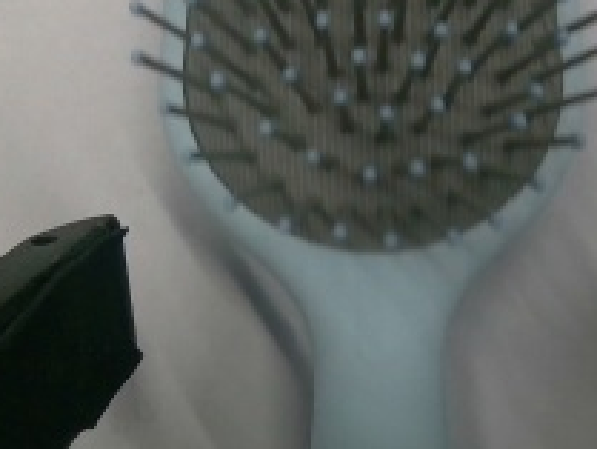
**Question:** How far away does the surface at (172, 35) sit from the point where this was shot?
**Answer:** I'd estimate 3.8 inches.

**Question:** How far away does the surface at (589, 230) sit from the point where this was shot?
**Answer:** I'd estimate 4.4 inches.

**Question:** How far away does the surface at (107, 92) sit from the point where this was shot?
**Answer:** I'd estimate 4.9 inches.

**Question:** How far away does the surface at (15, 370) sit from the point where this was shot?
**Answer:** I'd estimate 2.6 inches.

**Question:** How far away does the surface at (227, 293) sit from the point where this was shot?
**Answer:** I'd estimate 4.6 inches.

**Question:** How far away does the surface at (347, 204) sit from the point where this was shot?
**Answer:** I'd estimate 3.6 inches.

